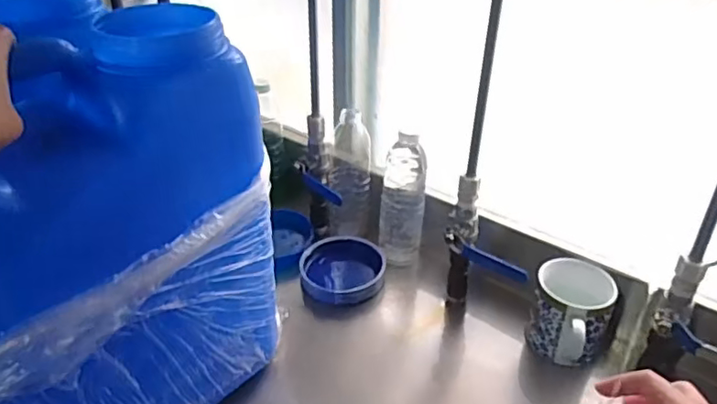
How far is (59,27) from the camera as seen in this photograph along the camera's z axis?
627mm

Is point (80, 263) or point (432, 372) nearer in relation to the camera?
point (80, 263)

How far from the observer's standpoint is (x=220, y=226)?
20.23 inches

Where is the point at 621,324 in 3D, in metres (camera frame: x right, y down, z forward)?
(0.341, 0.158, 0.778)

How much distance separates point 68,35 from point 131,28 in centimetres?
18.1

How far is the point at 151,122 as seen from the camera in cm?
47.4

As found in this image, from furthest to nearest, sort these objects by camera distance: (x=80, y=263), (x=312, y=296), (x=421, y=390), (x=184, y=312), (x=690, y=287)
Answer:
1. (x=421, y=390)
2. (x=312, y=296)
3. (x=690, y=287)
4. (x=184, y=312)
5. (x=80, y=263)

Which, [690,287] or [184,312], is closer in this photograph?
[184,312]

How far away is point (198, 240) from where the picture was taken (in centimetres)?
49.9

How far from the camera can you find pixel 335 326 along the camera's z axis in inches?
35.85

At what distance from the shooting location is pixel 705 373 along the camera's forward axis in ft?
2.371

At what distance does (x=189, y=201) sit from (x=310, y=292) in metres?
0.351

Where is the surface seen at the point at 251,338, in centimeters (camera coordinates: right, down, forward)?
(-11.9, 14.9, 65.3)

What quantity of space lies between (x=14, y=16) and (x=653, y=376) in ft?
2.213

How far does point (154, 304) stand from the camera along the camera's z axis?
512 millimetres

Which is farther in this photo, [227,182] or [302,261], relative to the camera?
[302,261]

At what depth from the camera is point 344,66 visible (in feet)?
3.135

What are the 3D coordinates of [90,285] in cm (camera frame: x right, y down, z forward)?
(-20.4, 6.2, 44.6)

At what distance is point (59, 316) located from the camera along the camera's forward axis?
0.436 m

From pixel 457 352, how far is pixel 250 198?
45.6 centimetres

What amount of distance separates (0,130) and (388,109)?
26.90 inches

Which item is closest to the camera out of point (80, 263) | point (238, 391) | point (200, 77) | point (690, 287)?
point (80, 263)

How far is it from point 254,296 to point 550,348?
363 mm
